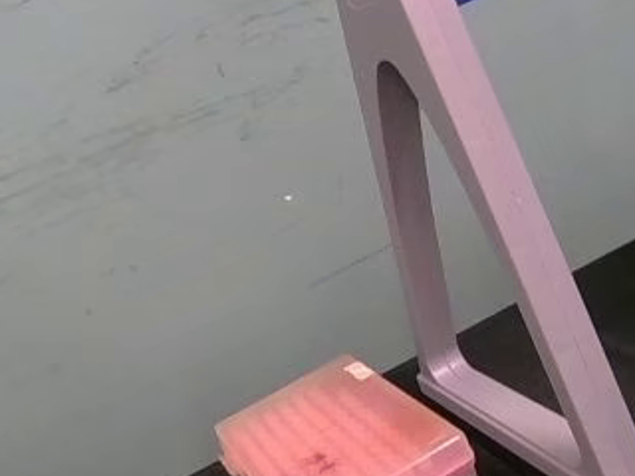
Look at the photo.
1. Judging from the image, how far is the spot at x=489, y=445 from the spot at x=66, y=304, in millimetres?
415 millimetres
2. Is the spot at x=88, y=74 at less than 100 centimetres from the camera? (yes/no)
yes
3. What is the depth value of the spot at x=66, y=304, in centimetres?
65 centimetres
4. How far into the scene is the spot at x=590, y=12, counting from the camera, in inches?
31 inches
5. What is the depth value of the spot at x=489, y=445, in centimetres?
36 centimetres
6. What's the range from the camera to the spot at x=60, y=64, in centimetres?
61 centimetres
